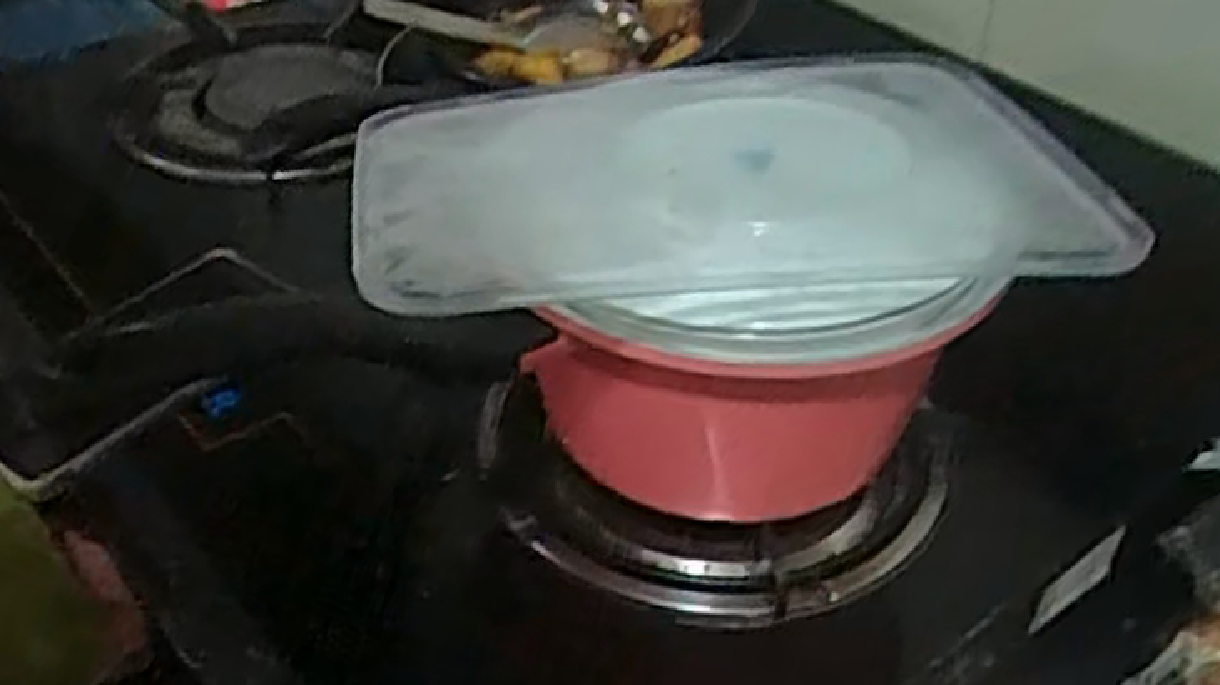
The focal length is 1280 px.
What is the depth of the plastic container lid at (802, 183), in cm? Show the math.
Edges: (352, 264), (1152, 228)
True span ≈ 28.6 cm
Span in the image = sqrt((1152 - 352)^2 + (264 - 228)^2) = 801 px
Distance from the camera = focal length * true span / span in the image = 1280 * 28.6 / 801 = 45.7 cm
